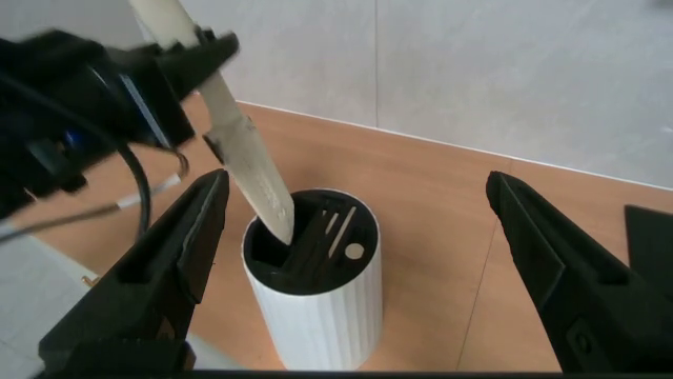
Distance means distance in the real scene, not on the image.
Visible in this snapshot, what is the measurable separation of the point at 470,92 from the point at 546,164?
8.49 inches

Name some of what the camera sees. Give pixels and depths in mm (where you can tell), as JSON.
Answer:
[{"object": "cream-handled knife", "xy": [244, 147]}, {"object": "white holder", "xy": [314, 310], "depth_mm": 330}]

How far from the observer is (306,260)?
0.352 m

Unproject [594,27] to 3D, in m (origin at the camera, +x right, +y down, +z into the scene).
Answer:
(0.396, -0.244, 0.523)

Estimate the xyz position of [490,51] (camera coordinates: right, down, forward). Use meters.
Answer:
(0.275, -0.241, 0.608)

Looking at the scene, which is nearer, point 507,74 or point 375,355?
point 375,355

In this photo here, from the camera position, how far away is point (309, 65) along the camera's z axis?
2.632 ft

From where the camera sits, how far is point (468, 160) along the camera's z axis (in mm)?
721

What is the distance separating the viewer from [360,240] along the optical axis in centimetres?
37.8

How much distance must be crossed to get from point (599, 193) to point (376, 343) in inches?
19.63

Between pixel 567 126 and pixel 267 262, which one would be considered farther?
pixel 567 126

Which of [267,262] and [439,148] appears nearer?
[267,262]

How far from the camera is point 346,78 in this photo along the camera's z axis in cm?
77.7

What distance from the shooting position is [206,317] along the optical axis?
1.656 ft

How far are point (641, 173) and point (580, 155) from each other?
103mm

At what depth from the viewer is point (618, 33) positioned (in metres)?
0.514

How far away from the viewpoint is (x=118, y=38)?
3.124 feet
